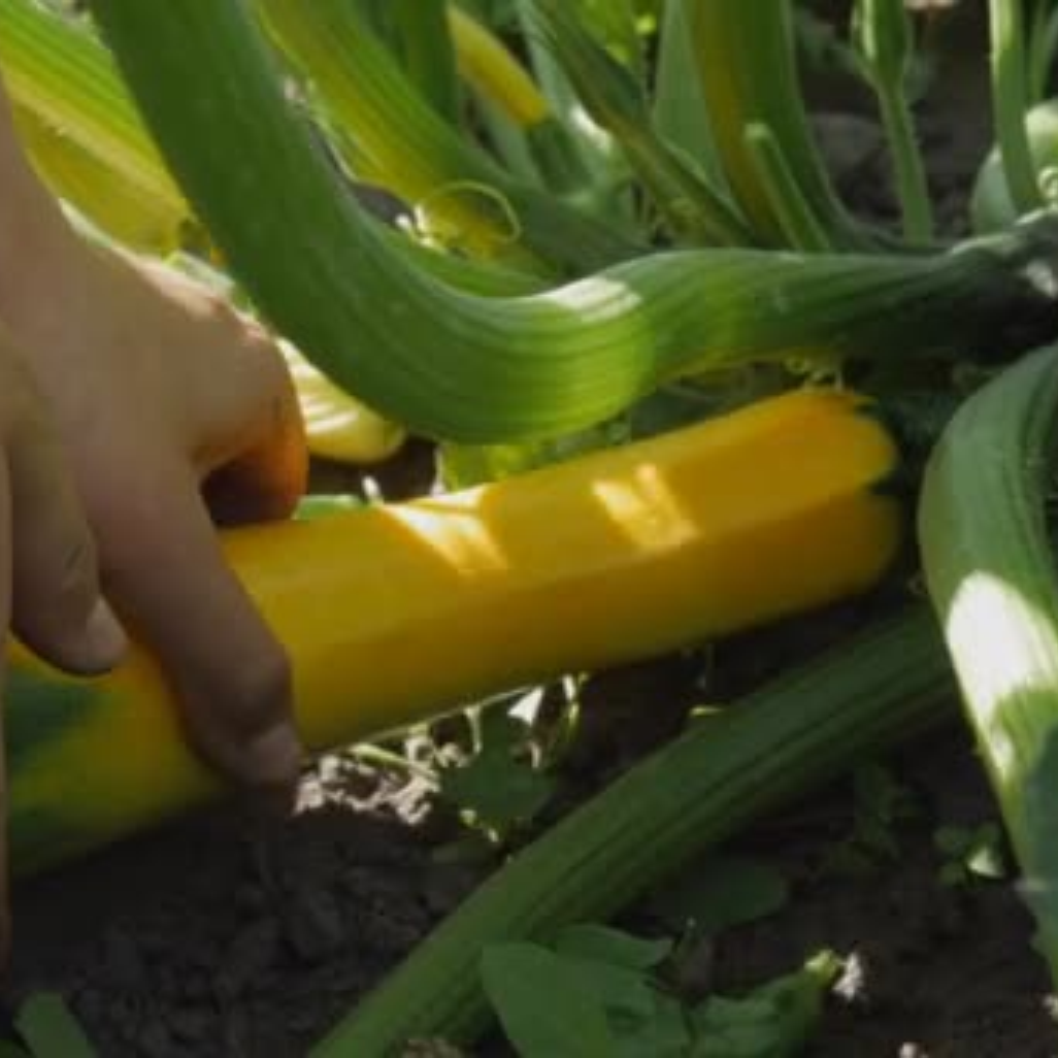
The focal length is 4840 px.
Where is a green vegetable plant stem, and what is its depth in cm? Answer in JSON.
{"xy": [799, 737], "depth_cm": 104.4}
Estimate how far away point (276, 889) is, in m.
1.048
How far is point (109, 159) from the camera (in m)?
1.129
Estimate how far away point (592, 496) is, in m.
1.066
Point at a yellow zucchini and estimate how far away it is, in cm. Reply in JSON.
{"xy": [484, 601], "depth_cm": 104.3}
